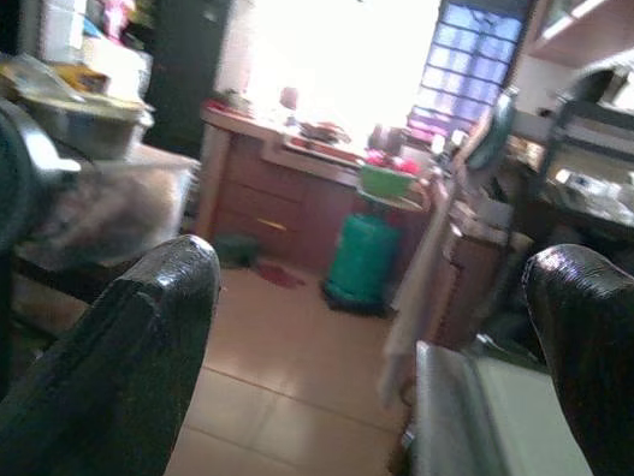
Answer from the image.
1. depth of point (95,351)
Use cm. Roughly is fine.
6 cm
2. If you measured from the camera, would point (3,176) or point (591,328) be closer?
Point (591,328)
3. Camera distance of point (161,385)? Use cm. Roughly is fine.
7 cm
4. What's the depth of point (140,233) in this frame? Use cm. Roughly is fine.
118 cm
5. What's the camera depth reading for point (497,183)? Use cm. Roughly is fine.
110 cm
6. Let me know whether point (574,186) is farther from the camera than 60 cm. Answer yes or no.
Yes
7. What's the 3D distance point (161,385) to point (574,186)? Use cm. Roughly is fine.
124 cm
